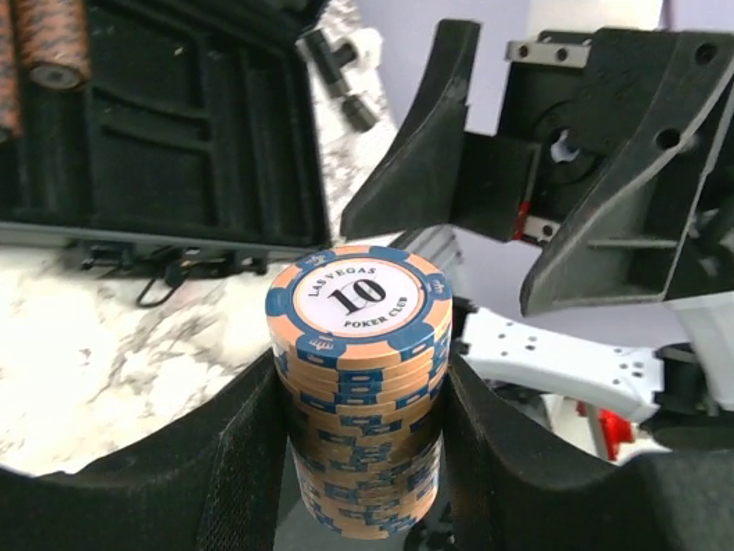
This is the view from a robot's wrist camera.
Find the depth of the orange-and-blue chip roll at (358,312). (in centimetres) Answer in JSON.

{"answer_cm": 11.2}

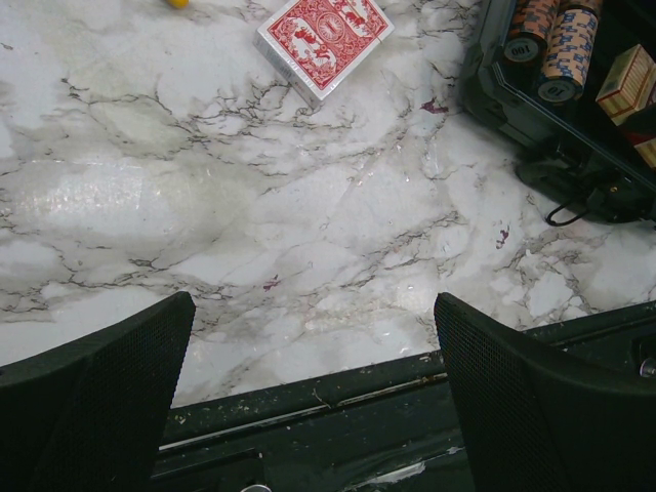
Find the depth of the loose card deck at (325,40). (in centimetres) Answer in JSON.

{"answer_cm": 28.9}

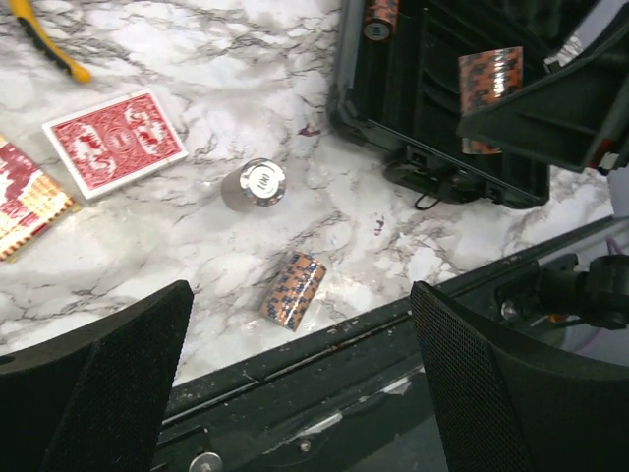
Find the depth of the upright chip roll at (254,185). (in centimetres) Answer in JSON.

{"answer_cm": 31.4}

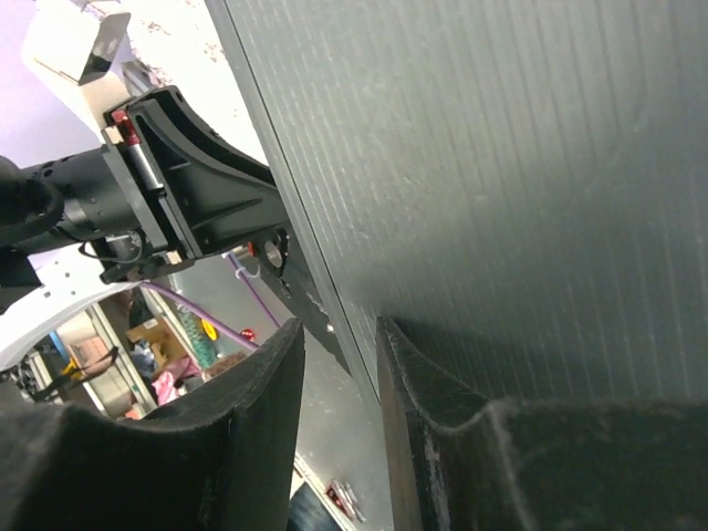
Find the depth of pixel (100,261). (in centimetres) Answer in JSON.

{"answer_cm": 39.8}

